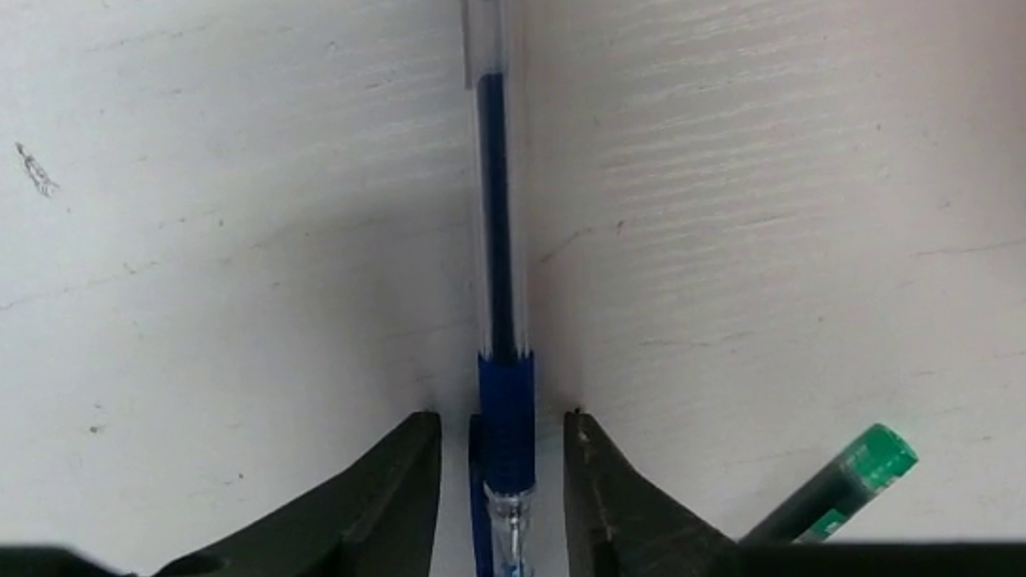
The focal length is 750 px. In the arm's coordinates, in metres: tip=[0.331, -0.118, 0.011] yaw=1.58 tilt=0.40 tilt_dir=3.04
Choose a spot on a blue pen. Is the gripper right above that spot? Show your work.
Blue pen: at (505, 428)
Where the gripper would land: (499, 428)
Offset right in the image ~ 0.001 m
Offset up in the image ~ 0.004 m
Image right, in the arm's axes = (cos(yaw), sin(yaw)) = (cos(1.58), sin(1.58)) = (-0.009, 1.000)
Image up, in the arm's axes = (-sin(yaw), cos(yaw)) = (-1.000, -0.009)
Move = offset right * image right + offset up * image up = 0.001 * (-0.009, 1.000) + 0.004 * (-1.000, -0.009) = (-0.004, 0.001) m
Target = tip + move = (0.331, -0.118) + (-0.004, 0.001) = (0.327, -0.117) m
Length of the move = sqrt((-0.004)**2 + 0.001**2) = 0.004 m
Lined up (within 0.02 m)? 0.004 < 0.02, so yes
